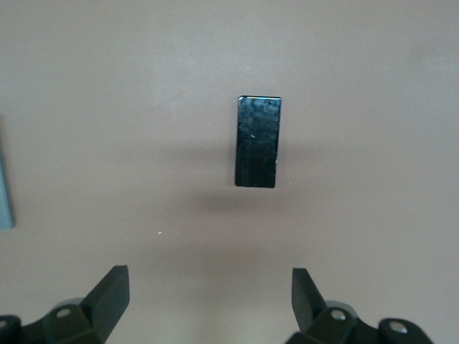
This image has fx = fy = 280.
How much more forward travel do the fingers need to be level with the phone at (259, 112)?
32 centimeters.
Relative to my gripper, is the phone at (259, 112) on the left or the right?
Right.
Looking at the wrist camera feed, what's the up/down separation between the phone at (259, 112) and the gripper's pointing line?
Up 13 centimeters.
